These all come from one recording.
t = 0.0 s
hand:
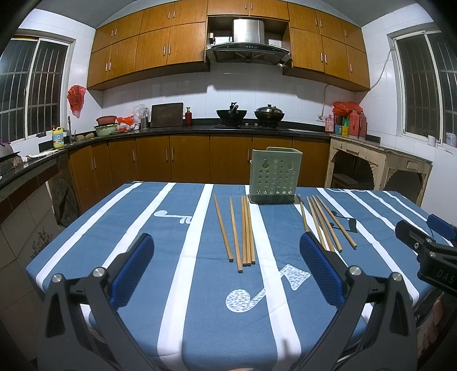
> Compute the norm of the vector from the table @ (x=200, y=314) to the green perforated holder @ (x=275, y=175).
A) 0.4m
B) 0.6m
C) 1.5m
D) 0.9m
A
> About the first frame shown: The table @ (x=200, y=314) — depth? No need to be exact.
0.2m
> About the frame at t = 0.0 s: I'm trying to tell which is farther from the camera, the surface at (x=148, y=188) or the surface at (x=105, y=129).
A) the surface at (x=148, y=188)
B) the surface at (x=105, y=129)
B
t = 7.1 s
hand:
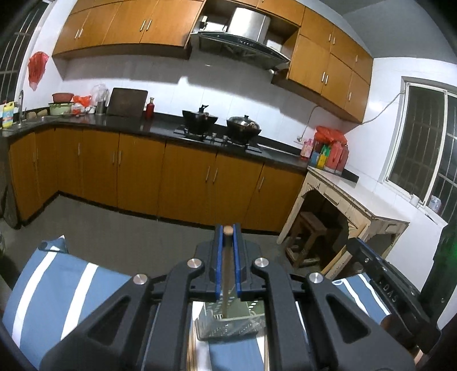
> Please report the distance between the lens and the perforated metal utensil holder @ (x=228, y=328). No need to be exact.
0.2m
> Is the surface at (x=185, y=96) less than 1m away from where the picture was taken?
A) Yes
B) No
B
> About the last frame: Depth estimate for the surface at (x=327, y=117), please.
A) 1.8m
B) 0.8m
A
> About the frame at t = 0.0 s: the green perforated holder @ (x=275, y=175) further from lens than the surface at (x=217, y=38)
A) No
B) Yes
A
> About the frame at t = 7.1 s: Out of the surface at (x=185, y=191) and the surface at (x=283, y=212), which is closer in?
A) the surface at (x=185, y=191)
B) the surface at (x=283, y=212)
A
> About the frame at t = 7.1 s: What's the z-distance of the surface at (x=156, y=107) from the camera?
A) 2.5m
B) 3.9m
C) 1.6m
C
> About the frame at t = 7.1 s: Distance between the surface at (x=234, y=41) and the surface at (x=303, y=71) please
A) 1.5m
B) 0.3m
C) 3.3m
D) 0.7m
D
